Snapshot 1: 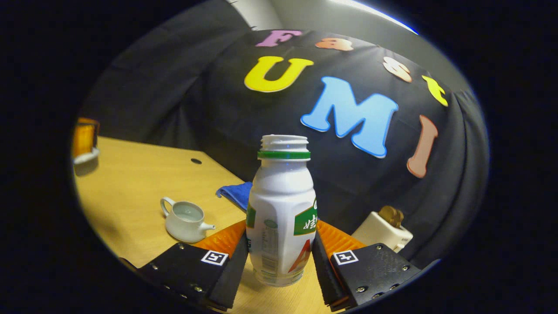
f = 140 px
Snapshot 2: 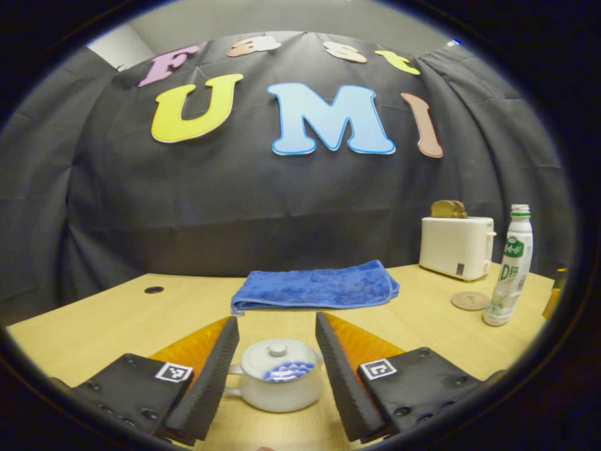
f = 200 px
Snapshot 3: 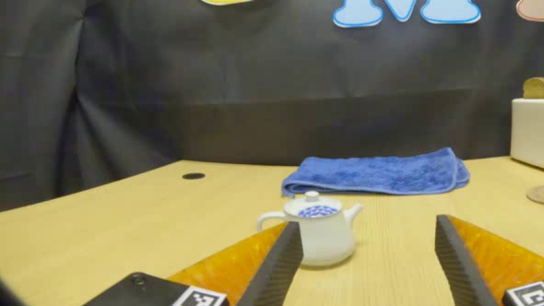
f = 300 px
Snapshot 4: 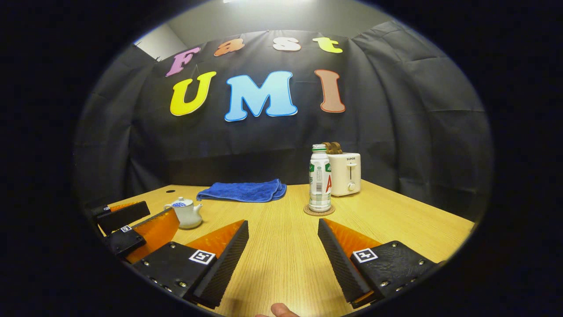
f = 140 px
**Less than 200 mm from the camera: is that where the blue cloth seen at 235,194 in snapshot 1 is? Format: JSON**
{"value": false}

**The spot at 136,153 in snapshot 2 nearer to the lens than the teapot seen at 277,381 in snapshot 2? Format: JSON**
{"value": false}

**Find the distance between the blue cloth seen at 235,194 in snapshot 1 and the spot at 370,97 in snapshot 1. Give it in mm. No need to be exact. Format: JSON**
{"value_mm": 659}

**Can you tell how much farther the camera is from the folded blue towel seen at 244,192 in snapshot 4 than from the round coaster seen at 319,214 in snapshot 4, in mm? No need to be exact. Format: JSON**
{"value_mm": 166}

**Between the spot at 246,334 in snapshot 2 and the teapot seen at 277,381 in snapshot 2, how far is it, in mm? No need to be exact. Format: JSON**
{"value_mm": 198}

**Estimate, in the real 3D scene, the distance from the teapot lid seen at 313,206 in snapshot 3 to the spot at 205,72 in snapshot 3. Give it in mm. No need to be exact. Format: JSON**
{"value_mm": 617}

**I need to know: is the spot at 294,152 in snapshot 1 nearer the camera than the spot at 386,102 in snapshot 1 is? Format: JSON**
{"value": true}

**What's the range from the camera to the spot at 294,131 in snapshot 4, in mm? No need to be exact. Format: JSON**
{"value_mm": 641}

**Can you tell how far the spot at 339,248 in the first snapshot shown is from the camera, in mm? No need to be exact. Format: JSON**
{"value_mm": 76}

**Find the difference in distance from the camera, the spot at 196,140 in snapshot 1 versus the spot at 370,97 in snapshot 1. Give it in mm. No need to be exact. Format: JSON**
{"value_mm": 227}

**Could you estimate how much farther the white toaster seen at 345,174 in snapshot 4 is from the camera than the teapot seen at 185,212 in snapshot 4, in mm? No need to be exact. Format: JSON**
{"value_mm": 202}

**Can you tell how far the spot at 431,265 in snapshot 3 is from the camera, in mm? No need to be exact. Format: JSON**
{"value_mm": 274}

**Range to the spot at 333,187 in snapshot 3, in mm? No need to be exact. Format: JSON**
{"value_mm": 546}

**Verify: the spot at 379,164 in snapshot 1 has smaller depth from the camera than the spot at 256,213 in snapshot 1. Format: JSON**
{"value": false}

